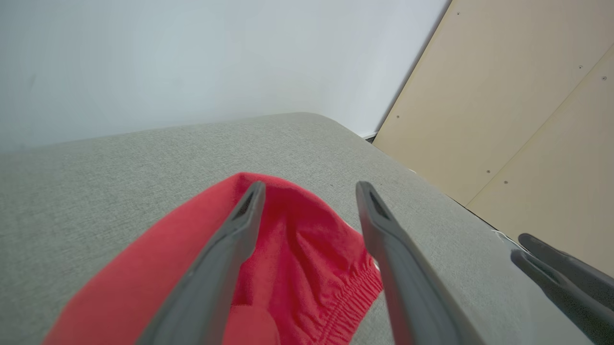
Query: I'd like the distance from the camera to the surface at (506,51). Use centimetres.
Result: 61.7 cm
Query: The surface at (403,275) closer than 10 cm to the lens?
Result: Yes
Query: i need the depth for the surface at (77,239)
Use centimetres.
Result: 14.6 cm
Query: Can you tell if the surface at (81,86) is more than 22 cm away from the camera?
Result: Yes
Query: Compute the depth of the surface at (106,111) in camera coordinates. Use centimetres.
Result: 35.5 cm
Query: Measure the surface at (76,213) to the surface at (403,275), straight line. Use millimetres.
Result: 210 mm
